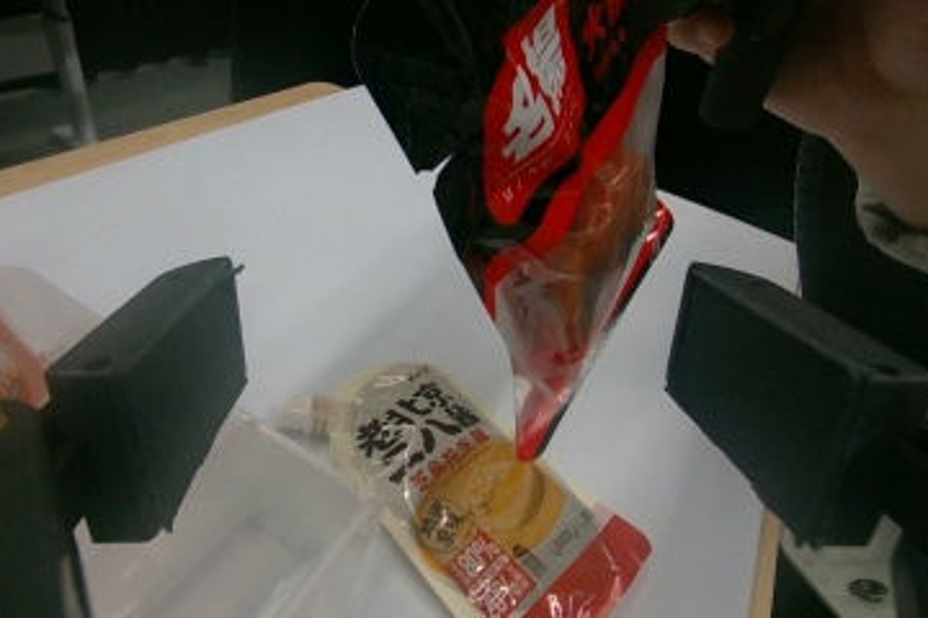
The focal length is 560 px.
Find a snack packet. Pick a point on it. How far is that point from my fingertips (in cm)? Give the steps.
Where the fingertips would meet: at (469, 318), depth ≈ 11.2 cm
Snack packet: at (522, 552), depth ≈ 23.3 cm
Ahead = object depth − fingertip depth = 23.3 − 11.2 = 12.1 cm
Right of the fingertips ≈ 3.3 cm
Down from the fingertips ≈ 10.0 cm
Straight-line distance = √(ahead² + right² + down²) = √(12.1² + 3.3² + 10.0²) = 16.0 cm
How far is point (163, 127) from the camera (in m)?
0.55
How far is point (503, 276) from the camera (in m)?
0.12
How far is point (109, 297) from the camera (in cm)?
33.1
